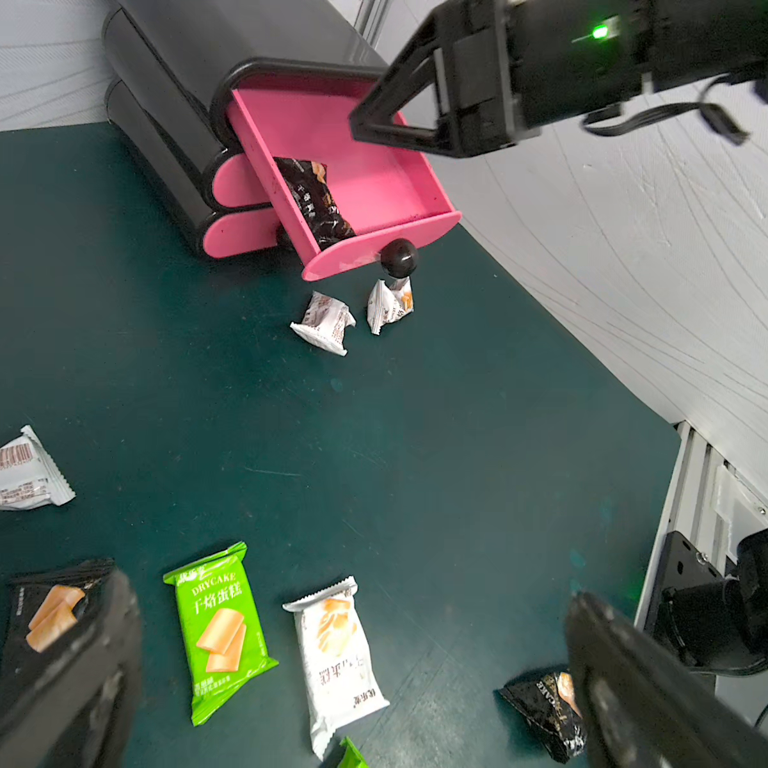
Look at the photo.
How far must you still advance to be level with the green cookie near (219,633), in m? Still 0.102 m.
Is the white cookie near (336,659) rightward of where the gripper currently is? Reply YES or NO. NO.
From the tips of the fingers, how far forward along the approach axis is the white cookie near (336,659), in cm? Close to 10.5 cm.
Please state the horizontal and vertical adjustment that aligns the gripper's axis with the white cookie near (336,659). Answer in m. Move the gripper 0.013 m to the left and 0.189 m down.
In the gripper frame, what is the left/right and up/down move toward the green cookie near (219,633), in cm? To line the gripper up with the green cookie near (219,633) in its own frame, it should move 8.2 cm to the left and 16.0 cm down.
